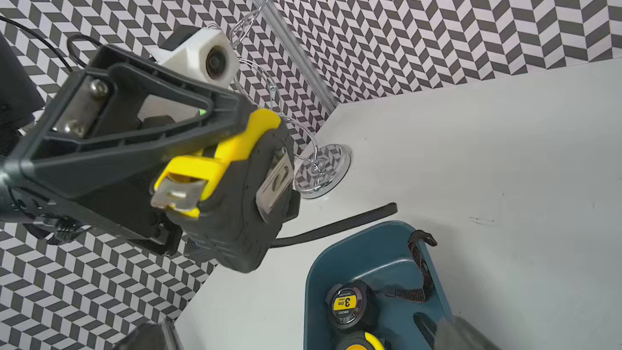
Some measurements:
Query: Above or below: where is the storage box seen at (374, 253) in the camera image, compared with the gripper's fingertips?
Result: In the camera image, the storage box seen at (374, 253) is above the gripper's fingertips.
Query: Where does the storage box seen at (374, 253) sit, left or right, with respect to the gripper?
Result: Compared with the jaws, the storage box seen at (374, 253) is off to the right.
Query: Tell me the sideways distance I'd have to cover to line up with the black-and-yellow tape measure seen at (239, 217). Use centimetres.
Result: The TCP must translate sideways to align with the black-and-yellow tape measure seen at (239, 217), by 1.5 centimetres to the left.
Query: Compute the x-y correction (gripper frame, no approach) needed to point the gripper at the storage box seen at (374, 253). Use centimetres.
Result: To center the storage box seen at (374, 253) on the tool axis, the gripper moves 13.1 centimetres to the right and 18.6 centimetres down.
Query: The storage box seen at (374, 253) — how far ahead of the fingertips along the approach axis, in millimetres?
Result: Only counting the approach direction, the storage box seen at (374, 253) is forward of the fingertip plane by 233 millimetres.
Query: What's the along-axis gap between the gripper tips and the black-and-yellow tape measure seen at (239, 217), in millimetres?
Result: The fingertips would draw level with the black-and-yellow tape measure seen at (239, 217) after a forward move of 34 millimetres.
